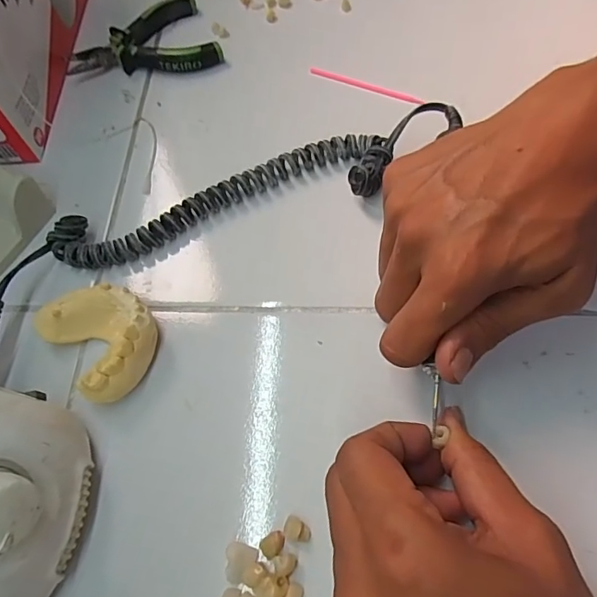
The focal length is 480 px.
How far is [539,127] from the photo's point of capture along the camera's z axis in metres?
0.212

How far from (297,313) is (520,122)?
14.7 cm

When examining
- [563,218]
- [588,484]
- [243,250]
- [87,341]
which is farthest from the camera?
[243,250]

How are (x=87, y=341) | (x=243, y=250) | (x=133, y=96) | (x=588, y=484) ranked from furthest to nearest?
(x=133, y=96) > (x=243, y=250) > (x=87, y=341) > (x=588, y=484)

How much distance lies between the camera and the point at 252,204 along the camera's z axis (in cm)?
31.3

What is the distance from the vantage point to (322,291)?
12.37 inches

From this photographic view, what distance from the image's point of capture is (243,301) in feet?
1.041

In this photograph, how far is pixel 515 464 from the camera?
0.236 metres

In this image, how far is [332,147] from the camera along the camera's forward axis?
316 mm

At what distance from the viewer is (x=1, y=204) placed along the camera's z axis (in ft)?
1.007

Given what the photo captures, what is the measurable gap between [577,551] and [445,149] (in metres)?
0.196

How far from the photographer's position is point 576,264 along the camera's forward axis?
20.1 cm

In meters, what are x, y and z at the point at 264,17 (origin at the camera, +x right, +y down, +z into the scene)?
(-0.028, -0.229, 0.393)

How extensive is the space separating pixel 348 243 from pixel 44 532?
22.3 centimetres

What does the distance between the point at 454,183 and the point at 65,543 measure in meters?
0.239

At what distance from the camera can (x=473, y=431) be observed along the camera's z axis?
0.247 metres

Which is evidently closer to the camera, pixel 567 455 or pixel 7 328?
pixel 567 455

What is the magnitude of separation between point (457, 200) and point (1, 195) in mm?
278

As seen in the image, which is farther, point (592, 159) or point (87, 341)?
point (87, 341)

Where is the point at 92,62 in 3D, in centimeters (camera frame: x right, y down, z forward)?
(-15.6, -17.9, 36.4)

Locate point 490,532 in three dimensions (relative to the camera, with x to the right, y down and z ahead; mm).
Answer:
(72, 88, 179)

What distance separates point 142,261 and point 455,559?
234 mm

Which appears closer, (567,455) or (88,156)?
(567,455)
